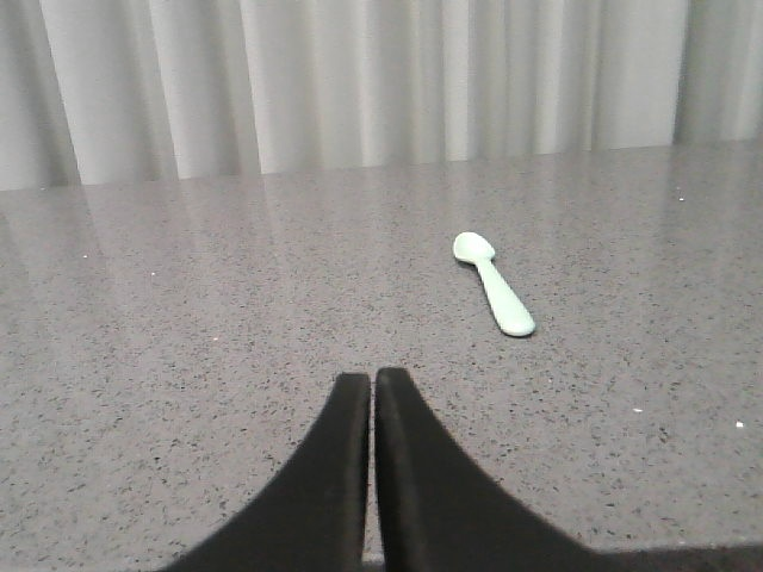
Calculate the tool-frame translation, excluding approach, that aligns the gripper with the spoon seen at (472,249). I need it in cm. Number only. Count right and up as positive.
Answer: +9.3, -9.6
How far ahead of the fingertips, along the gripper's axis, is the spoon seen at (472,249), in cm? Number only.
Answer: 35.1
